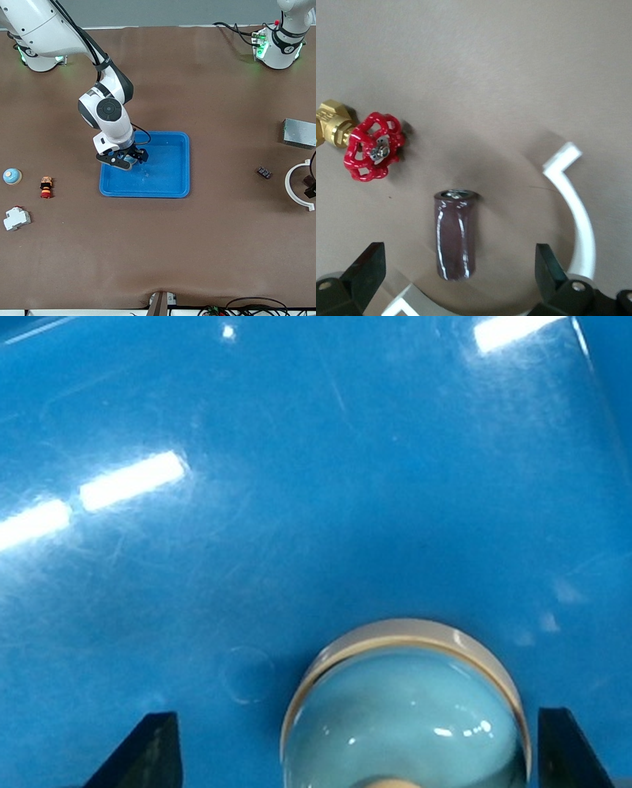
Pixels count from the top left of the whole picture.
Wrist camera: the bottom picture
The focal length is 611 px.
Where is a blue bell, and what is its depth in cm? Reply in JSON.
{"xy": [403, 751], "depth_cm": 12.7}
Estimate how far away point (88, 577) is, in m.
0.165
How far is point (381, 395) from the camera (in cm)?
15.6
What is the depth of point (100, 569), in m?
0.165
